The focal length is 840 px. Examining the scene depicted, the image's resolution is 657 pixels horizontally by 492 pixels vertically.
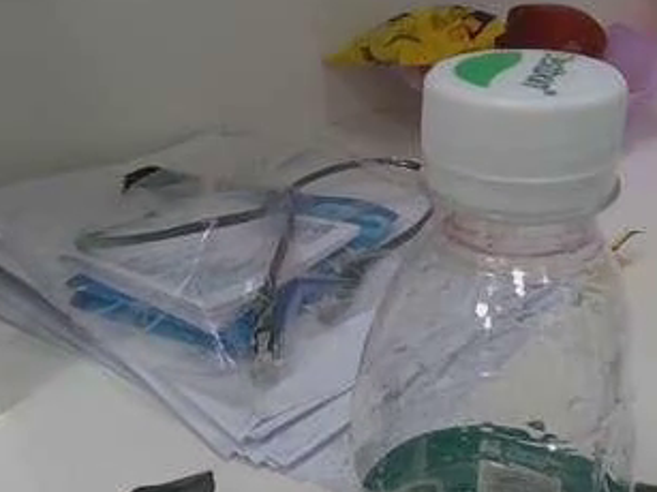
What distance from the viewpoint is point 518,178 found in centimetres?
12.1

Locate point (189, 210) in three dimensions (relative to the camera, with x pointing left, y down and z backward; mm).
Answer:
(67, -16, -405)

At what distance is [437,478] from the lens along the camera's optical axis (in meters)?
0.14

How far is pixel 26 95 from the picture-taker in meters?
0.52

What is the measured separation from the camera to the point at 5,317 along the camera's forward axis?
40.0cm

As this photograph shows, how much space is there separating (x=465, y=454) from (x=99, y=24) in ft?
1.49

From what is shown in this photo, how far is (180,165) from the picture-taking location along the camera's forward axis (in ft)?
1.69

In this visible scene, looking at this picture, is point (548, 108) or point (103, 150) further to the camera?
point (103, 150)

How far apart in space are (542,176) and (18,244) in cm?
35.5

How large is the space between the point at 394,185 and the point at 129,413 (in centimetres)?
19.4

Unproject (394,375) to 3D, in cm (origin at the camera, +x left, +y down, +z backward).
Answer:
(-1.2, 2.3, -14.6)

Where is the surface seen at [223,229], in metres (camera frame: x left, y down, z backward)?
(0.047, -0.007, -0.381)

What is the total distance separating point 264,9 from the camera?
57.9 cm

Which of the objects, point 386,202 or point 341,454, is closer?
point 341,454

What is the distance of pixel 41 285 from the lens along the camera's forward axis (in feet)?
1.29

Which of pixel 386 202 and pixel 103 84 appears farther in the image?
pixel 103 84

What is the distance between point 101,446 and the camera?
31.5 cm

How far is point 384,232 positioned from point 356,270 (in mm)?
37

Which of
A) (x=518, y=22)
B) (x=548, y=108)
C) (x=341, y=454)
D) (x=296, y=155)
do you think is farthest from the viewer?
(x=518, y=22)

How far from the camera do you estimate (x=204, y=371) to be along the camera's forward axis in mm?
326

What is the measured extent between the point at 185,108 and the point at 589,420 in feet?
1.57

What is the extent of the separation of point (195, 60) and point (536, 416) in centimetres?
47.5

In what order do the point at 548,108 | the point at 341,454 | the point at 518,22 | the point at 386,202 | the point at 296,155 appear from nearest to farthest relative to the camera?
the point at 548,108 < the point at 341,454 < the point at 386,202 < the point at 296,155 < the point at 518,22
